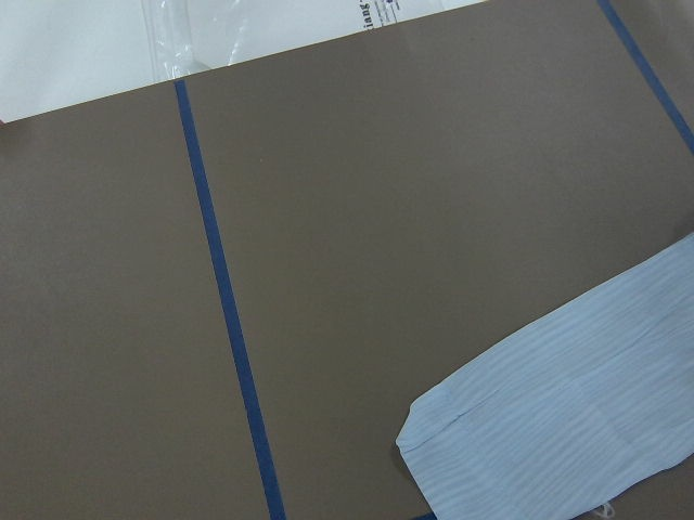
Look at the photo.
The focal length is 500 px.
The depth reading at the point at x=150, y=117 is 17.3 inches.
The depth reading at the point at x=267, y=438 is 13.7 inches.
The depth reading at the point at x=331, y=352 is 14.4 inches.
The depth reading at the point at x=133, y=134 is 17.1 inches.
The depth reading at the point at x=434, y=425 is 13.5 inches.
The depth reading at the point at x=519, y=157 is 16.4 inches.
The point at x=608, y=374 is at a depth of 14.0 inches.
